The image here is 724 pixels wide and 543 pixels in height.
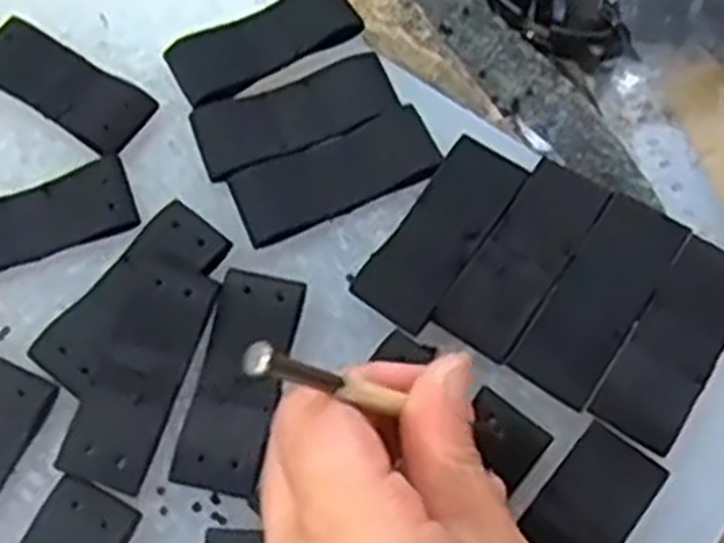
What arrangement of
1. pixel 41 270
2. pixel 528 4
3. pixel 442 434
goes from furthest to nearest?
1. pixel 528 4
2. pixel 41 270
3. pixel 442 434

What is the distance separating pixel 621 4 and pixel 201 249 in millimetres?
184

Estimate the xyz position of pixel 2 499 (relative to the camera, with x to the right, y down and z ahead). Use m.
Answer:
(-0.104, 0.066, 0.277)

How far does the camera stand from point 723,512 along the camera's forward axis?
0.282 meters

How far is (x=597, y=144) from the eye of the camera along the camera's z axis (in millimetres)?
341

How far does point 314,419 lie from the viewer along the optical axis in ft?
0.699

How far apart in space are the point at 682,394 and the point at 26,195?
0.701ft

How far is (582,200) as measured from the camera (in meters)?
0.304

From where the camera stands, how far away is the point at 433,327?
0.287 m

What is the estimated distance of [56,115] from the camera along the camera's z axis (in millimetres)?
322

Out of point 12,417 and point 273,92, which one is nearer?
point 12,417

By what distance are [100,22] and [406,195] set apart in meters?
0.131

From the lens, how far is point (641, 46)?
36.3 centimetres

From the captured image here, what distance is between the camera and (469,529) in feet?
0.711

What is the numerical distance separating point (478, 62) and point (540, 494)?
16.6 cm

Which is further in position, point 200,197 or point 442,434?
point 200,197

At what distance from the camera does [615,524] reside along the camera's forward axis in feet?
0.856

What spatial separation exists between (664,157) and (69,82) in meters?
0.213

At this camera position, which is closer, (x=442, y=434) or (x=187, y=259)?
(x=442, y=434)

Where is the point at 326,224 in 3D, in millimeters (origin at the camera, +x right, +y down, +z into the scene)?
(-12, -15, 308)

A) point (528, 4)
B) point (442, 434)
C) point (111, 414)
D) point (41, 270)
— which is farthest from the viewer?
point (528, 4)

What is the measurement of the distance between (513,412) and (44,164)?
0.568 ft

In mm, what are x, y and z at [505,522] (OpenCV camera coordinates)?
(33, 57, 220)
